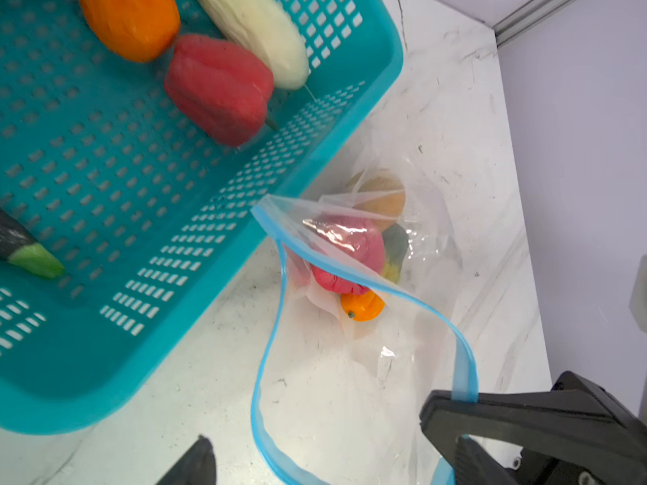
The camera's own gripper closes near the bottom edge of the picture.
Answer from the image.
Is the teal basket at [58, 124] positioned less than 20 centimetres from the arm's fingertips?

No

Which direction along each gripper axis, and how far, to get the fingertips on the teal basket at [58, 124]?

Left 18.8 centimetres, up 6.5 centimetres, forward 18.7 centimetres

